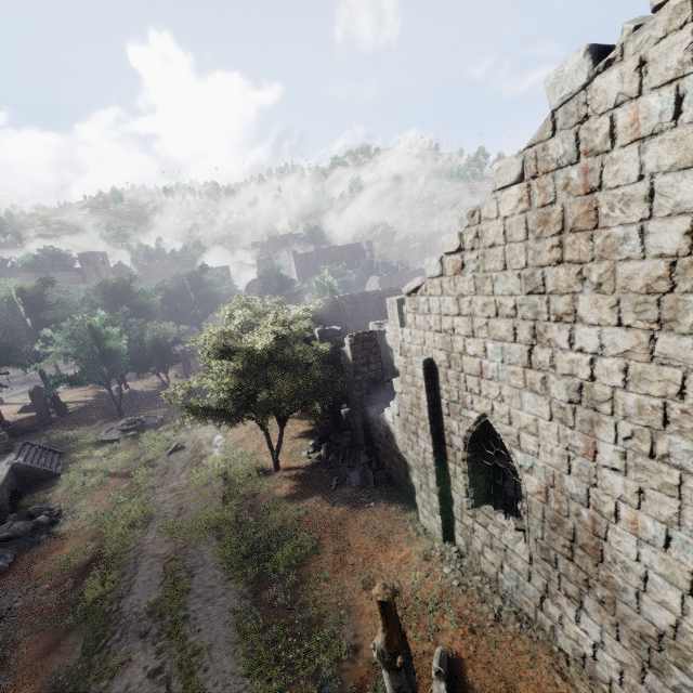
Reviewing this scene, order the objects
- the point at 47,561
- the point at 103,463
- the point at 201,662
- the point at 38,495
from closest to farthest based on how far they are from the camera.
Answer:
the point at 201,662 < the point at 47,561 < the point at 38,495 < the point at 103,463

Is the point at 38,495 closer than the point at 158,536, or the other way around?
the point at 158,536

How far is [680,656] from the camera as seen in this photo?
520 cm

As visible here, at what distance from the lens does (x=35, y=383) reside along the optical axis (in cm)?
4703

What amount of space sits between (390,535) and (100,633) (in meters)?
8.66

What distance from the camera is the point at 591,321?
210 inches

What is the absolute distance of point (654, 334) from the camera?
4602 mm

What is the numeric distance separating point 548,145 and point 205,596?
44.7ft

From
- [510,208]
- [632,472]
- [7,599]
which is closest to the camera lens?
[632,472]

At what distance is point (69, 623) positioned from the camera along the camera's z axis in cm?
1016

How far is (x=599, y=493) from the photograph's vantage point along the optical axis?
5.86 metres

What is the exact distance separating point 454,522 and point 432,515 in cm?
72

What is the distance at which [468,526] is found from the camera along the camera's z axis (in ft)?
32.2

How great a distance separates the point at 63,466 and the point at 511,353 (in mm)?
26168

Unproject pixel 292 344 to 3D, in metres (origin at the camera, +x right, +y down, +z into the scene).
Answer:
(-2.30, -0.07, 14.88)

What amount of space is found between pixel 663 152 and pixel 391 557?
11.1 m

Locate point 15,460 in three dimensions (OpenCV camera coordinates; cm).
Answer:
(-1824, 630, 1911)

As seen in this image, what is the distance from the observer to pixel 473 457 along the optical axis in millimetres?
9281

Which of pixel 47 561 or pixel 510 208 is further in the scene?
pixel 47 561

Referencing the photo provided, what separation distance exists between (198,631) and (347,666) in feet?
13.7

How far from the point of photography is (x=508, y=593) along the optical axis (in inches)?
344

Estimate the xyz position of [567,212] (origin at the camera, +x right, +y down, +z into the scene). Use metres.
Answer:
(3.37, -2.03, 5.27)
